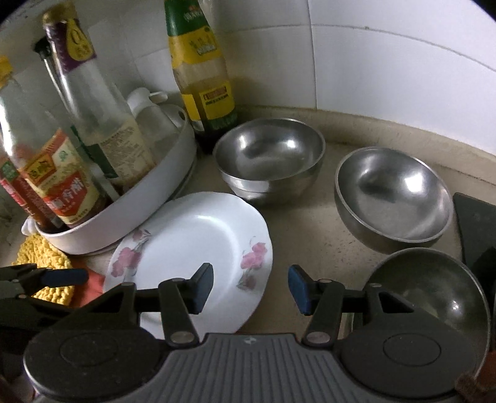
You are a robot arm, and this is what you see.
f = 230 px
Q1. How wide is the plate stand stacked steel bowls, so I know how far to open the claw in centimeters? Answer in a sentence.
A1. The breadth of the plate stand stacked steel bowls is about 10.2 centimetres.

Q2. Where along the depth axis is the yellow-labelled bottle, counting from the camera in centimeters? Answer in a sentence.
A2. The distance between the camera and the yellow-labelled bottle comes out to 24.0 centimetres.

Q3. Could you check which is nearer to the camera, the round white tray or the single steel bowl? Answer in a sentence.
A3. From the camera's viewpoint, the closer of the round white tray and the single steel bowl is the single steel bowl.

